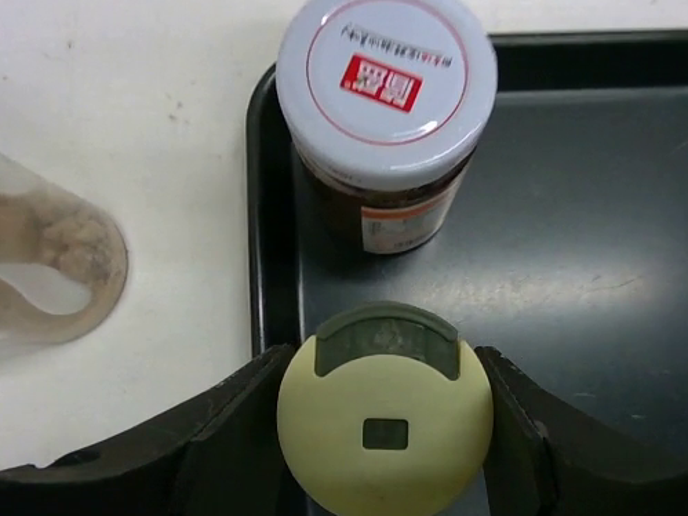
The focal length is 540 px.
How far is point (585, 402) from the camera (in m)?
0.234
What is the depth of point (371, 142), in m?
0.145
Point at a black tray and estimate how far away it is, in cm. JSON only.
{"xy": [632, 308], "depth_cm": 24.0}
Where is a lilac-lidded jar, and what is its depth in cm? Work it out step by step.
Location: (385, 77)
Endpoints: (277, 67), (475, 148)
Span in the image = sqrt((475 - 277)^2 + (148 - 67)^2) = 214 px
Real span: about 5.9 cm
Distance = focal length * real span / span in the image = 540 * 5.9 / 214 = 14.9 cm
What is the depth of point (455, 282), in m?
0.238
